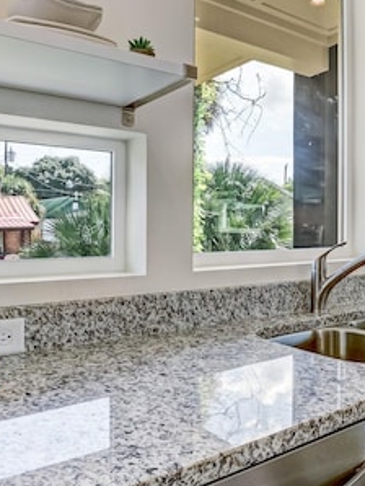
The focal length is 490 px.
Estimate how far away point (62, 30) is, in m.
0.928
